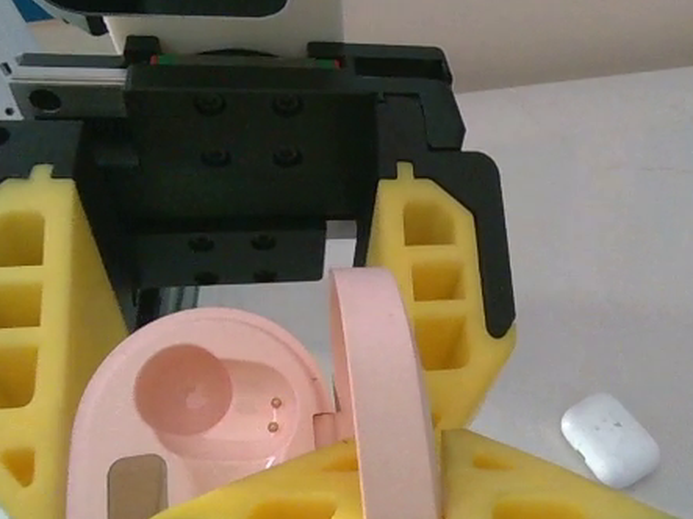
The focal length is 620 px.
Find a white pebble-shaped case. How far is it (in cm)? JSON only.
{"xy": [610, 440], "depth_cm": 38.3}
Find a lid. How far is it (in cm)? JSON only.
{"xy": [384, 413], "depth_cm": 6.8}
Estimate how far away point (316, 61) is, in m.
0.135
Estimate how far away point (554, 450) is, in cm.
40.2
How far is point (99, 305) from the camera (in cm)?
11.6
